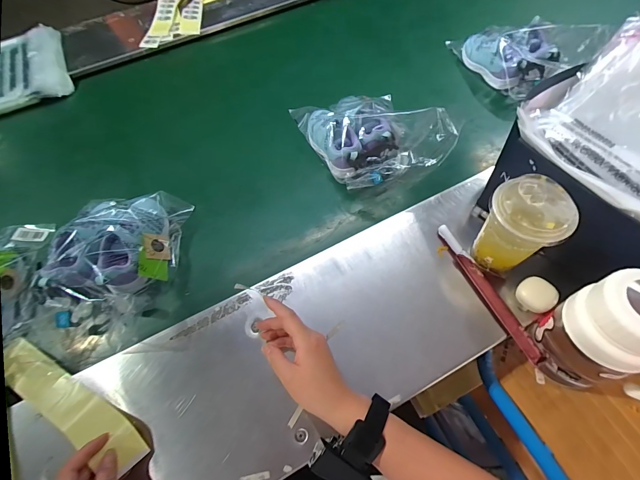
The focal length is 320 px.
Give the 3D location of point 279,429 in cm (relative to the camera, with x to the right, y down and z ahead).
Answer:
(-5.0, 23.4, 39.1)

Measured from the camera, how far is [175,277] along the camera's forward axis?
21.42 inches

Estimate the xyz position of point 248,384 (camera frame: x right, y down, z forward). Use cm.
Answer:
(-9.4, 19.2, 41.9)

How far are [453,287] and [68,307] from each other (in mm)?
581

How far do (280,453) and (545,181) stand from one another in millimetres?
460

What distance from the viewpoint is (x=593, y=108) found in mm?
492

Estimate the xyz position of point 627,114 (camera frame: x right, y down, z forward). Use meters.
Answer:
(0.455, -0.186, 0.469)

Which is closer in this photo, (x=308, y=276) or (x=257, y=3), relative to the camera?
(x=308, y=276)

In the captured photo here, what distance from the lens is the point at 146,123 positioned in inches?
35.98

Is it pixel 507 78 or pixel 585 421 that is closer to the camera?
pixel 585 421

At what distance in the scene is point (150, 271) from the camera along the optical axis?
20.60 inches

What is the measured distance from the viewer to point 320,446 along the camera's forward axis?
0.360 meters

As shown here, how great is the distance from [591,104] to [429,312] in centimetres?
41.3

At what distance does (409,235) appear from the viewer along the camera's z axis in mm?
516

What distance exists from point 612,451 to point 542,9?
1.072 meters

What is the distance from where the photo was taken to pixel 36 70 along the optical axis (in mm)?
725

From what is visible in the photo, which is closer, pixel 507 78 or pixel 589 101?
pixel 589 101

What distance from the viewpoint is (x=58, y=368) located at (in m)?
0.449

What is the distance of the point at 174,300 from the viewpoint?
0.528m

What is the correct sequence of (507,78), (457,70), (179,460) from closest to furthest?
(179,460), (507,78), (457,70)

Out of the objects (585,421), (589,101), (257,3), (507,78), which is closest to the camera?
(585,421)

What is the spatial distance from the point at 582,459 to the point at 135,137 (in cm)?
109.2

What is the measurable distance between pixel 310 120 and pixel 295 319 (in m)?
0.427
